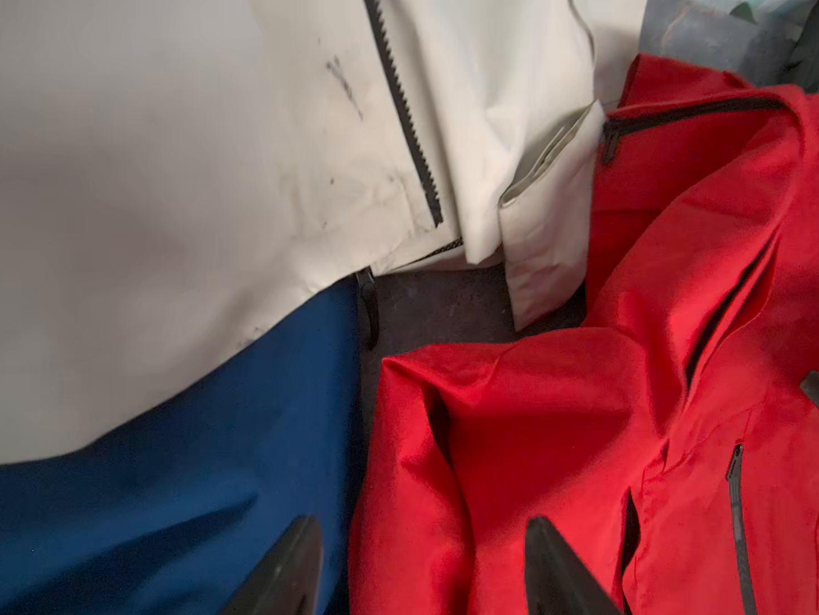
the black zipper tape at pixel [618, 127] left-right relation to gripper = Right
the zip at pixel [738, 449] left-right relation to gripper = Right
axial distance tip to the zip at pixel [738, 449] = 20.2 centimetres
Hand cam up/down from the tool axis for the black zipper tape at pixel [618, 127] = Up
